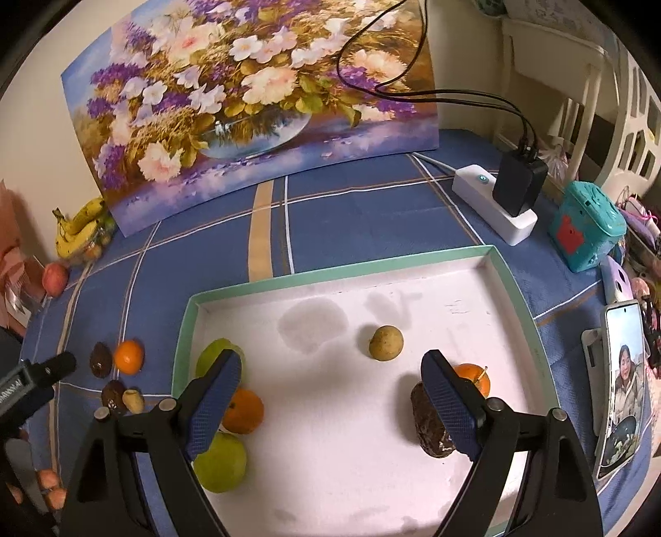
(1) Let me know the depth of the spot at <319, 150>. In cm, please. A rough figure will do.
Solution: 34 centimeters.
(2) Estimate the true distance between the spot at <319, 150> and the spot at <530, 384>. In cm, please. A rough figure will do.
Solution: 38 centimeters.
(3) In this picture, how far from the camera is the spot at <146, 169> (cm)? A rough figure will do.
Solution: 30 centimeters.
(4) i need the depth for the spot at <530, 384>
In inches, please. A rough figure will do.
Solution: 6 inches.
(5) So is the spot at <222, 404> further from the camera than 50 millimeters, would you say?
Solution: Yes.
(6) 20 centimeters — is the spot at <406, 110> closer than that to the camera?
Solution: No.
